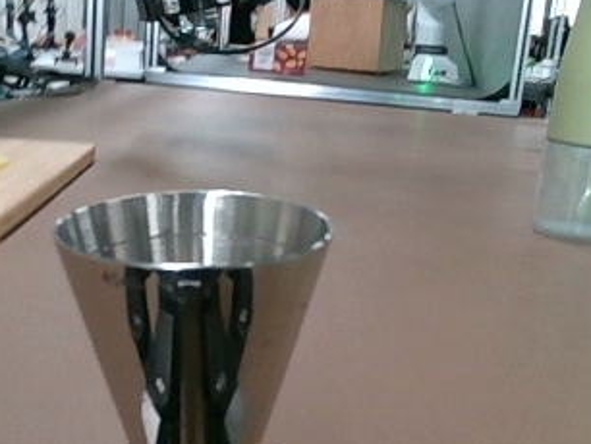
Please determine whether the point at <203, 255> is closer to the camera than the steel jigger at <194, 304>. no
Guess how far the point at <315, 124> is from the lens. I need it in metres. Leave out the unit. 1.351
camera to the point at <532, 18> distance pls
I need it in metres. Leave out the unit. 2.392
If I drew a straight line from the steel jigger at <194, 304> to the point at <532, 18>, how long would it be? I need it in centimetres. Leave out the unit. 249.3
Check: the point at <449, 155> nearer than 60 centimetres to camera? no
